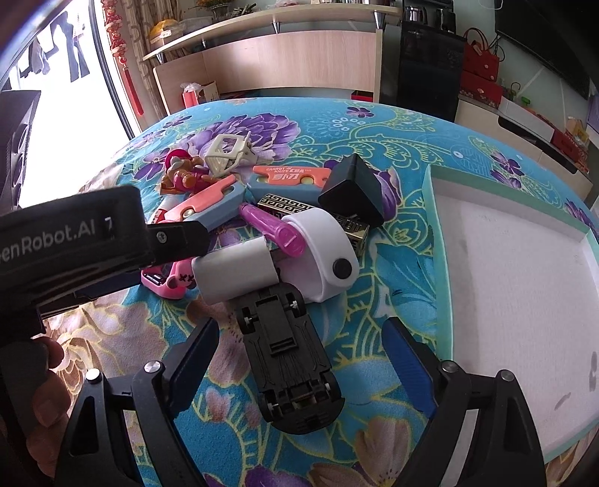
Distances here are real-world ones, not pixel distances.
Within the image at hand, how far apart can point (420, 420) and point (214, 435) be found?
0.109 m

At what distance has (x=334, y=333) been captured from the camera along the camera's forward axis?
0.121 metres

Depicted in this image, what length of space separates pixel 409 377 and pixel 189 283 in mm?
125

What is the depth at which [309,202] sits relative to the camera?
17.4 cm

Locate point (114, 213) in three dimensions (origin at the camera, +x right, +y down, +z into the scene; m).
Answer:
(-0.051, -0.012, 0.048)

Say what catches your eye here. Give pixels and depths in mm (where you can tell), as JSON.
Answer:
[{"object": "upturned black toy car", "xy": [292, 360], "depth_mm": 94}, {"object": "white curved band", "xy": [322, 247]}]

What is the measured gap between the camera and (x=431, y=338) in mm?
111

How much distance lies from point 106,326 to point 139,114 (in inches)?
59.21

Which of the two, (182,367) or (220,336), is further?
(220,336)

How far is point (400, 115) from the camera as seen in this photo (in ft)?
0.928

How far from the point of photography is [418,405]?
0.063 meters

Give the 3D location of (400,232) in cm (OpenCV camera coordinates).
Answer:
(7.8, -2.0, 16.3)

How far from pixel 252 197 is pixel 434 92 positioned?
3.990ft

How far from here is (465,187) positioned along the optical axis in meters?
0.164

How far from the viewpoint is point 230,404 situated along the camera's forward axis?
99 mm

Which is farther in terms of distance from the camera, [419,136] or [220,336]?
[419,136]

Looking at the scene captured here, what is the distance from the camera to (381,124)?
0.265 meters

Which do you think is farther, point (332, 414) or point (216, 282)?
point (216, 282)
